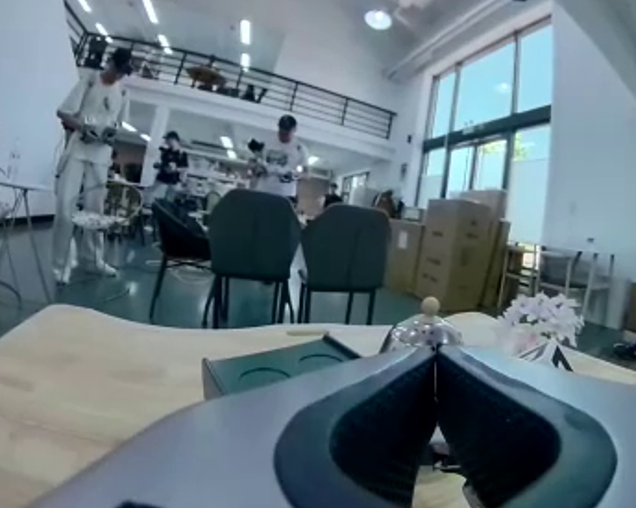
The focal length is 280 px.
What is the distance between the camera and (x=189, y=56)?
5.748 metres

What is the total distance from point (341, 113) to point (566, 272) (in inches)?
213.30

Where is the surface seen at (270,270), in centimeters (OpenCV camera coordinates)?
(-23.2, 8.3, 145.9)

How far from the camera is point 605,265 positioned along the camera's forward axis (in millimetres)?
1763

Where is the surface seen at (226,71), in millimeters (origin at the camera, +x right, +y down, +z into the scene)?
(-2322, -3925, 5766)

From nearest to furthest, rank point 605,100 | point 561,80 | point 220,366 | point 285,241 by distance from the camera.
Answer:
point 220,366 < point 285,241 < point 605,100 < point 561,80

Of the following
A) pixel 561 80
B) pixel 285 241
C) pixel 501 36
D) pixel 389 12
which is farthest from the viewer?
pixel 389 12

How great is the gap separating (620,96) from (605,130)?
447 mm

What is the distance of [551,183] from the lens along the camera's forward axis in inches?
100.56

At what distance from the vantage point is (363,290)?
4.649 feet

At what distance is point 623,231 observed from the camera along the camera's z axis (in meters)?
1.714

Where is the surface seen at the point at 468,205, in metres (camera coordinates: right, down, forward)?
(1.355, -0.423, 2.268)

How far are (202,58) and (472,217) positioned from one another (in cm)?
645.1

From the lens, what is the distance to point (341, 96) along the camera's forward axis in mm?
5687

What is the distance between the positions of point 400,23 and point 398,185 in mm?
3768

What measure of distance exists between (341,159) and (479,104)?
11.003 feet

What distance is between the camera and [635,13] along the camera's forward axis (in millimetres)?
661

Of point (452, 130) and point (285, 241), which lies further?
point (452, 130)

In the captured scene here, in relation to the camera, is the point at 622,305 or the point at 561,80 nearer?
the point at 622,305

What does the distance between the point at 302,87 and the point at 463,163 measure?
383.0 centimetres

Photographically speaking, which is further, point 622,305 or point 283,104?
point 283,104

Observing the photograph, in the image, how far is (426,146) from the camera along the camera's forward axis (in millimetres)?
5118

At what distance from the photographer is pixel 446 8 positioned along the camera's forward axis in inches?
144.60
